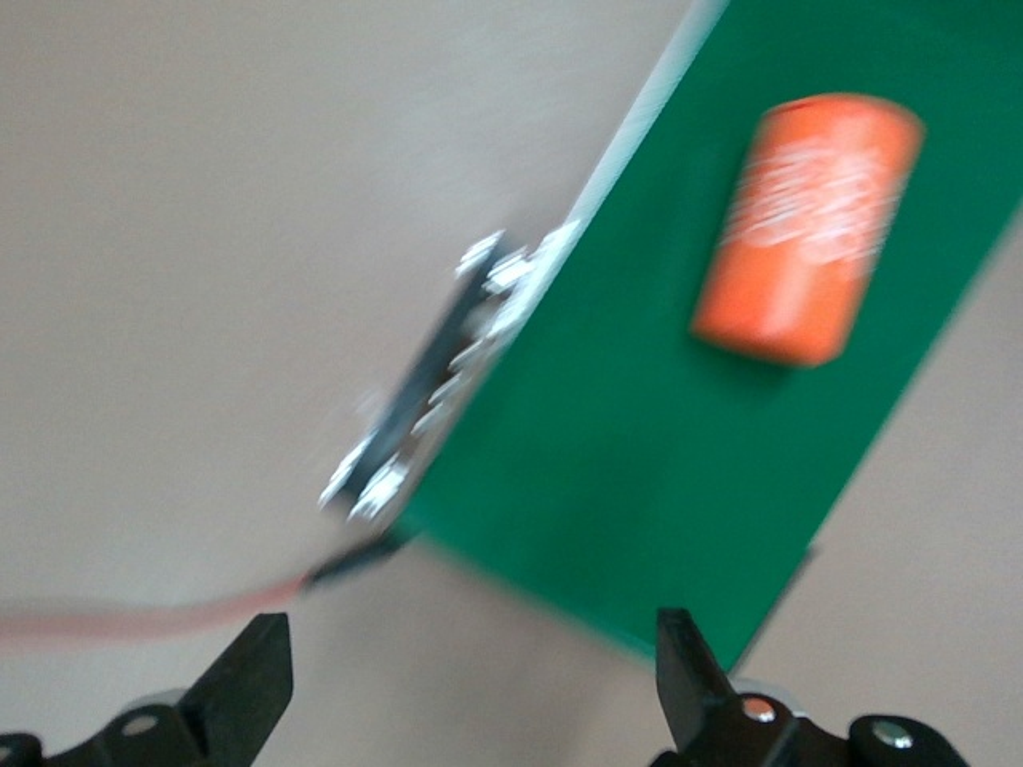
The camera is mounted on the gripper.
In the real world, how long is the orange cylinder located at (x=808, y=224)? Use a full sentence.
The longest measurement of the orange cylinder located at (x=808, y=224) is around 96 mm.
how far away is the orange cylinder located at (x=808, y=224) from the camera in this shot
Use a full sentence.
By my estimate, the orange cylinder located at (x=808, y=224) is 217 mm from the camera.
